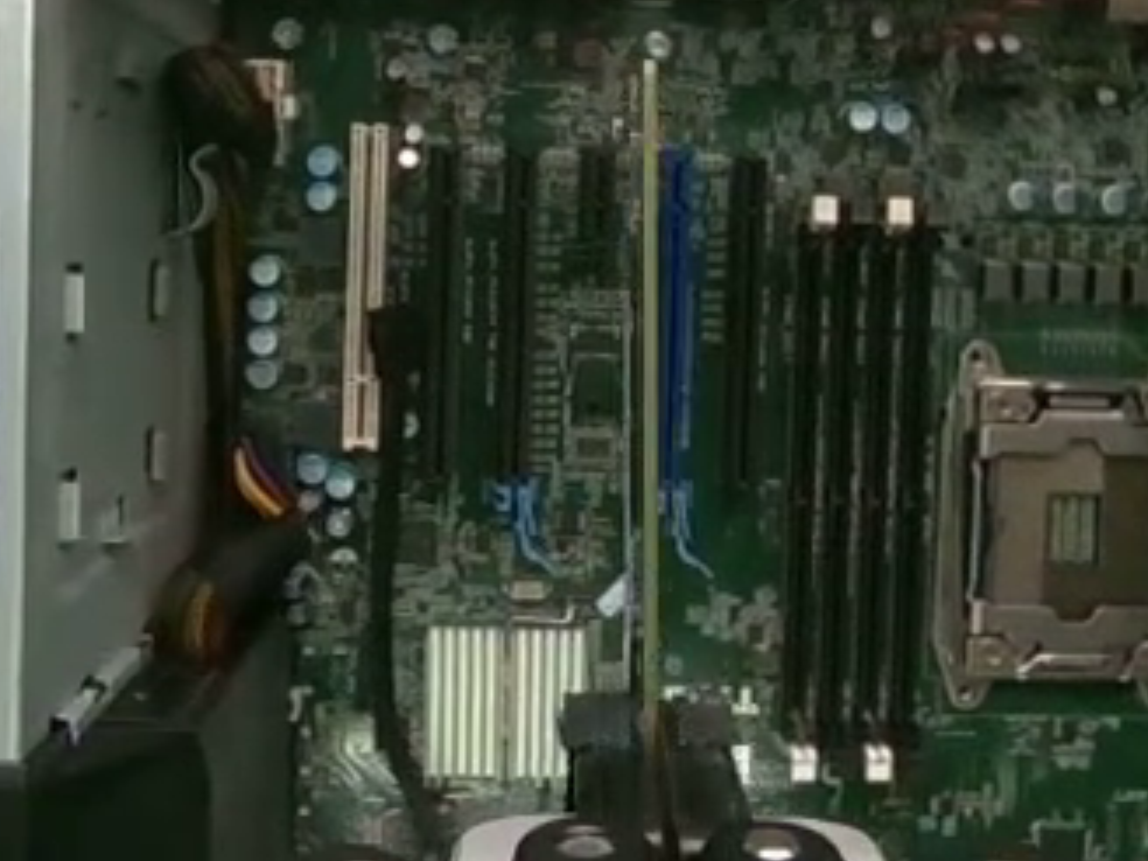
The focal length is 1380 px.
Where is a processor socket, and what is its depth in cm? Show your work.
Location: (1072, 498)
Opposite edges: (1068, 680), (1078, 383)
Apparent span = √((1078 − 1068)² + (680 − 383)²) = 297 px
Physical span ≈ 8.3 cm
Depth = focal length × physical span / apparent span = 1380 × 8.3 / 297 = 38.6 cm
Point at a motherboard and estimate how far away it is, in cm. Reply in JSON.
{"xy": [894, 379], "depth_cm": 38.1}
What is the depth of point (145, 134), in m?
0.302
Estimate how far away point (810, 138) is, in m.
0.382
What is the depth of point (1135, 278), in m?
0.381
